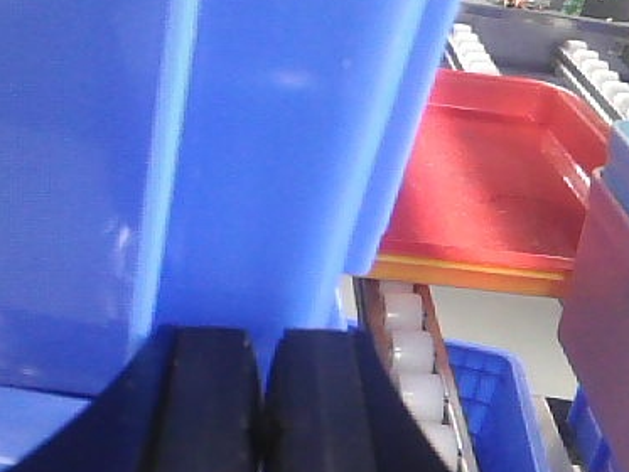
The point at (x=112, y=88) and the flat dark-red tray at pixel (x=486, y=184): distance? Roughly is fine. Tell me briefly. Answer: Straight line: 22 inches.
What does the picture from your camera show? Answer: Your dark gripper fingers are in front of a large blue plastic surface, with a red tray, rows of white rollers and blue plastic bins to the right.
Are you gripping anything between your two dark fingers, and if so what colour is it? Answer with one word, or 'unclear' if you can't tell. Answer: Unclear
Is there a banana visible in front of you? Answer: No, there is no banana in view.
Can you tell me which is farther away, the point at (x=353, y=405) or the flat dark-red tray at pixel (x=486, y=184)? Tell me briefly. Answer: the flat dark-red tray at pixel (x=486, y=184)
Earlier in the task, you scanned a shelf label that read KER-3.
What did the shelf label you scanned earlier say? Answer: It said KER-3.
